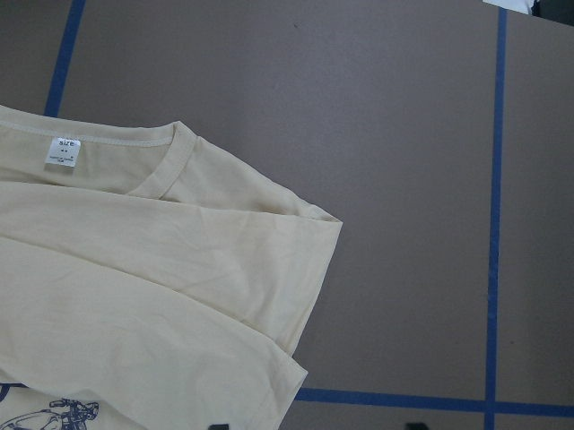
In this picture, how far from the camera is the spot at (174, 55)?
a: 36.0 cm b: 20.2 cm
a: 36.0 cm
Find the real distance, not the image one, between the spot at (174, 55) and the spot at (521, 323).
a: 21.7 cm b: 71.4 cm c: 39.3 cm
c: 39.3 cm
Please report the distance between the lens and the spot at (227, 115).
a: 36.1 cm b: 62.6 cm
a: 36.1 cm
